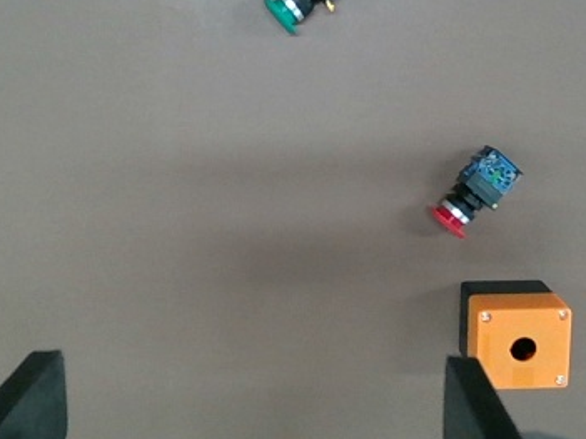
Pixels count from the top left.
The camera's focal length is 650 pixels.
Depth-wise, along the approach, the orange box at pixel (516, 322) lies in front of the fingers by 35.3 cm.
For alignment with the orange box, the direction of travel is right.
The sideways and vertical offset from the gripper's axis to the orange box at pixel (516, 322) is 19.1 cm to the right and 13.8 cm down.
